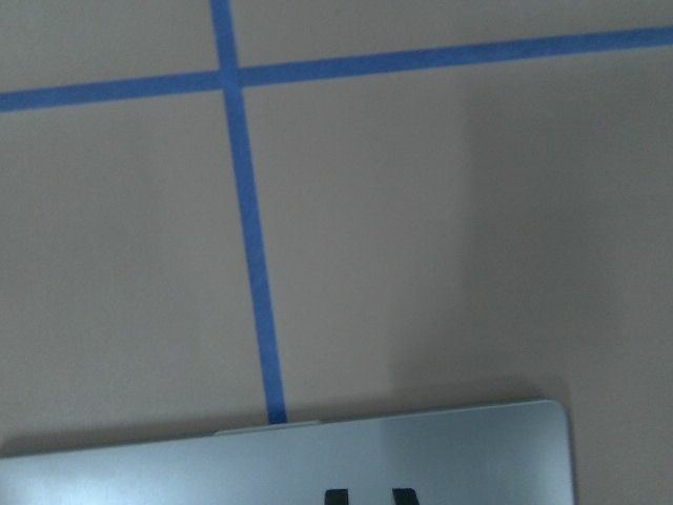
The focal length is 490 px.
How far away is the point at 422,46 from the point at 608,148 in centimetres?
10.5

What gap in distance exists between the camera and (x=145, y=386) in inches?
9.64

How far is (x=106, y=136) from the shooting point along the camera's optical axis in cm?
23.9

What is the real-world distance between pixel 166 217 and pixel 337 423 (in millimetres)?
132

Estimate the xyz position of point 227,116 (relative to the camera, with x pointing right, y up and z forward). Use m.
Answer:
(-0.053, 0.068, 0.239)

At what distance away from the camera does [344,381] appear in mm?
244

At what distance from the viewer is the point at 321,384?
244 millimetres

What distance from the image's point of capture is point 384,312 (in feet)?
0.799

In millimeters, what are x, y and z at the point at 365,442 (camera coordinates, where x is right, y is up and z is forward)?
(14, -92, 240)

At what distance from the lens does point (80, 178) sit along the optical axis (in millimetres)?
240

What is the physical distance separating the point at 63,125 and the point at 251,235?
10.6 cm

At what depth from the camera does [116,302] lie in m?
0.243

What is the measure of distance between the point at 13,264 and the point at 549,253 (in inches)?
10.50

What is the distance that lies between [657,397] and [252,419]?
205mm

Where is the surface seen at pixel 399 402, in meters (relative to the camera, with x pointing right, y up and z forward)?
(0.031, -0.074, 0.245)

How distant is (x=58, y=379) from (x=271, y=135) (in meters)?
0.162

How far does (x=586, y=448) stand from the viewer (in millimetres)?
247

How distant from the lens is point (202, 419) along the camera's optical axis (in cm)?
24.5
